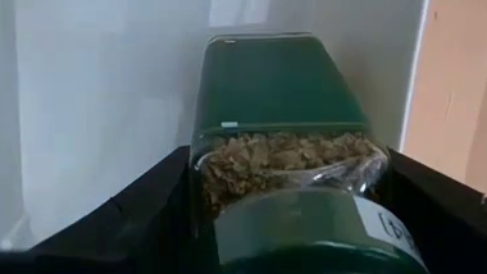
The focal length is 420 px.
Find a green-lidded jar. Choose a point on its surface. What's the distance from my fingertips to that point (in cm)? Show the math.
Where the fingertips would meet: at (280, 167), depth ≈ 10.9 cm
Green-lidded jar: at (312, 264), depth ≈ 6.3 cm
Forward = object depth - fingertip depth = 6.3 - 10.9 = -4.6 cm
Right of the fingertips ≈ 0.0 cm
Down from the fingertips ≈ 0.7 cm
Total distance = sqrt(forward^2 + right^2 + down^2) = sqrt((-4.6)^2 + 0.0^2 + 0.7^2) = 4.7 cm
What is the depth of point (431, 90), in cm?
19.8
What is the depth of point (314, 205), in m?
0.071
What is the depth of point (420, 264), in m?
0.067
